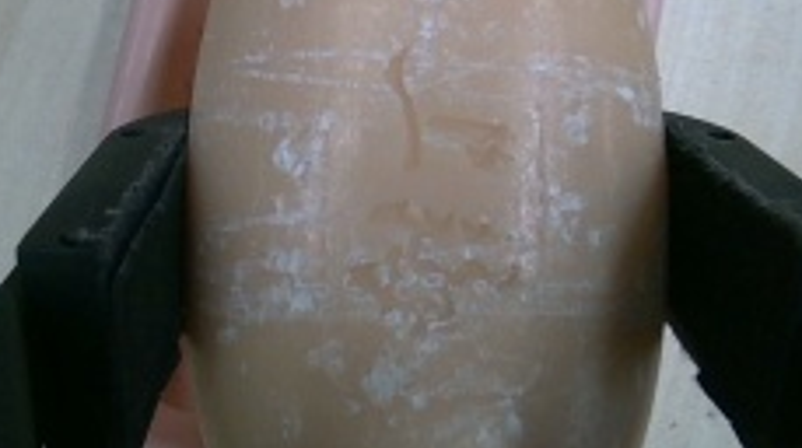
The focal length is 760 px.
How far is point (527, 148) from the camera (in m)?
0.076
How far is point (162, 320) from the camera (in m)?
0.080
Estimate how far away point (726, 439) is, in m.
0.151
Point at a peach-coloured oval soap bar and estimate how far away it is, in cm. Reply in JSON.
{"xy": [429, 145], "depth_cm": 7.5}
